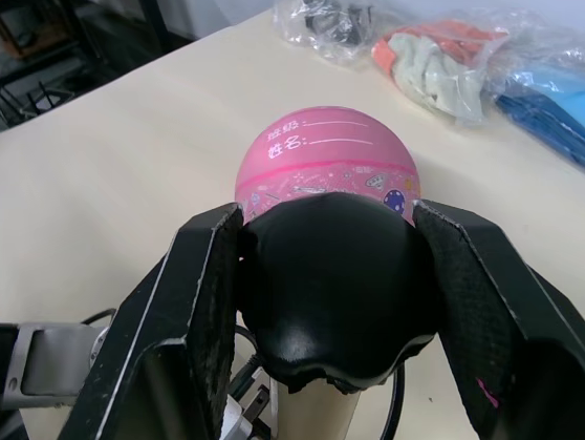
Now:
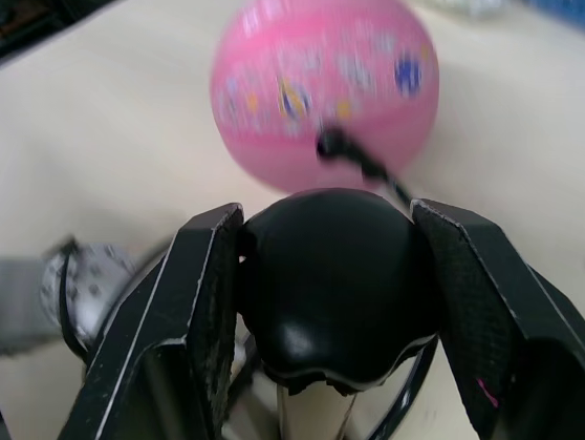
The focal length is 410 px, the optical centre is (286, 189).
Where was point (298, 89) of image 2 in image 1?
hidden
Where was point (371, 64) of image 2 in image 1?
[366, 188]
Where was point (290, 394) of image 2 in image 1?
on the gripper
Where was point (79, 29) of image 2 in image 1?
[109, 85]
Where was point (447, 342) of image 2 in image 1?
on the gripper
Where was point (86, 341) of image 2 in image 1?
hidden
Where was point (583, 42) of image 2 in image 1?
[548, 156]
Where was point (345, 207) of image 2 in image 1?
on the gripper
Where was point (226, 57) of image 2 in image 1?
[250, 162]
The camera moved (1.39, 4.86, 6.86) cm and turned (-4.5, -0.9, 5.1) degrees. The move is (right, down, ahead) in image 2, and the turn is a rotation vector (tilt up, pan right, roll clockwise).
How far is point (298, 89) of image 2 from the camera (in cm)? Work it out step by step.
Match in image 1: hidden, so can't triangulate
Depth ≈ 27.0 cm
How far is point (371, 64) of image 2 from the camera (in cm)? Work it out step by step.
Match in image 1: (366, 188)
Lens distortion: small
Without the rotation = (366, 188) rotated by (4.5, 0.9, -5.1) degrees = (371, 148)
Shift in y = 148 − 64 = 84 px
Pixels from centre = 148 − 189 = -41 px
Depth = (focal length × move down − pixels from centre × move ahead) / shift = (410 × 4.86 − (-41) × 6.86) / 84 = (1992.6 − (-281.26)) / 84 = 2273.86 / 84 = 27.1 cm
